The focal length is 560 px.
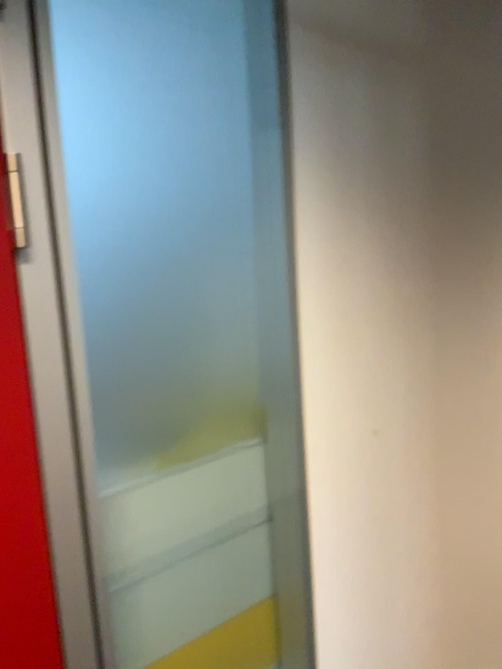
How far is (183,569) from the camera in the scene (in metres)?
1.08

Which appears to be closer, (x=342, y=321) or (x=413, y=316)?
(x=342, y=321)

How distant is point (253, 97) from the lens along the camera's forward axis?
108 centimetres

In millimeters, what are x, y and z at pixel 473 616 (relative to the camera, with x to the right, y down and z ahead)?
(686, 890, 1730)

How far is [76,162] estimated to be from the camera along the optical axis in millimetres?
904

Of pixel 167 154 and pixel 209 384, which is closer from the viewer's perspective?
pixel 167 154

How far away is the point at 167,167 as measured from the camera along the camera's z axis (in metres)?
1.02

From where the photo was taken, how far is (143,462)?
103 cm

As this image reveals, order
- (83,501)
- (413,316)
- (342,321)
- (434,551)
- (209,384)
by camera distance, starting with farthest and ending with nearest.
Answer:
1. (434,551)
2. (413,316)
3. (342,321)
4. (209,384)
5. (83,501)

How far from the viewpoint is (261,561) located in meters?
1.23

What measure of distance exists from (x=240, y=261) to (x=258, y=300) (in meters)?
0.09

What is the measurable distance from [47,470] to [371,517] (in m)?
0.80

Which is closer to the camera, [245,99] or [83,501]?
[83,501]

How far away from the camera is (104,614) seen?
0.92 meters

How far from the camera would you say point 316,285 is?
113 centimetres

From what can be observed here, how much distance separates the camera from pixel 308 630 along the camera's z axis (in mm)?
1181

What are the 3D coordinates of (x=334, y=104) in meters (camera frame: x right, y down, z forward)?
(0.17, -0.45, 1.13)

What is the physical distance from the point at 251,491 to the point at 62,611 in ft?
1.46

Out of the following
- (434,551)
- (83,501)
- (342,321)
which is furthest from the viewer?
(434,551)

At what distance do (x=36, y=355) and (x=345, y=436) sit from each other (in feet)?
2.30

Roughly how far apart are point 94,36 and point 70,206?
10.9 inches

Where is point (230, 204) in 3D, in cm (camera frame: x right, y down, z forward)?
(-4, -24, 110)

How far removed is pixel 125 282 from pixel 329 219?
1.43 ft
